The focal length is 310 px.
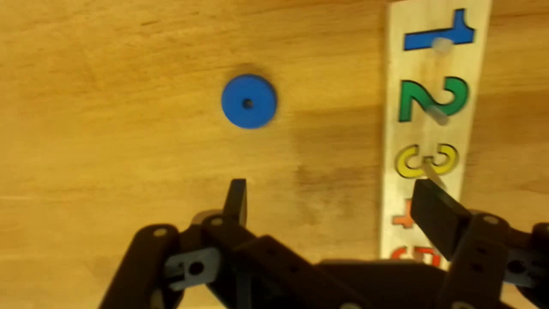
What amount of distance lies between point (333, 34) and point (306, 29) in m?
0.017

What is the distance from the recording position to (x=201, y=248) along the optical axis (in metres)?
0.109

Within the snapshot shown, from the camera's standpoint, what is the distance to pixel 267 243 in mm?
95

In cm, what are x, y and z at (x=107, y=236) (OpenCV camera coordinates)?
(-15.5, 7.4, 29.0)

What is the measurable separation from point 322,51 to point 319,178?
0.310 feet

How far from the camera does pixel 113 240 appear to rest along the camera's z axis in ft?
0.954

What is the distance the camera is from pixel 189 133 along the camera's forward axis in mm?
235

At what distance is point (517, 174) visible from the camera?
0.229 metres

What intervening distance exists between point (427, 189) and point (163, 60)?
0.179 metres

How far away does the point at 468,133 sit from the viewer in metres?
0.215

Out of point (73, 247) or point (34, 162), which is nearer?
point (34, 162)

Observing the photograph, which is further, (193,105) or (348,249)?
(348,249)

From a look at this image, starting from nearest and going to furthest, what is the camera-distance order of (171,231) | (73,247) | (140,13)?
1. (171,231)
2. (140,13)
3. (73,247)

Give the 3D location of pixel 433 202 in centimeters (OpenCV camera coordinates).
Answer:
(7.2, 2.1, 14.2)

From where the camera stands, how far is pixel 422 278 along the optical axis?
0.090 metres

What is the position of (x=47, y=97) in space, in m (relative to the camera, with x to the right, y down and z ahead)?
(-0.168, -0.043, 0.232)

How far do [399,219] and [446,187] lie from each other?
0.042m

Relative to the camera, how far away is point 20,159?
260mm

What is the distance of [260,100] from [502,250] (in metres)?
0.158

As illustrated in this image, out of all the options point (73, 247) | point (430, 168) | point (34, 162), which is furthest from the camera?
point (73, 247)

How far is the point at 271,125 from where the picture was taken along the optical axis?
227 mm

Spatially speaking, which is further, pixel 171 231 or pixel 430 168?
pixel 430 168
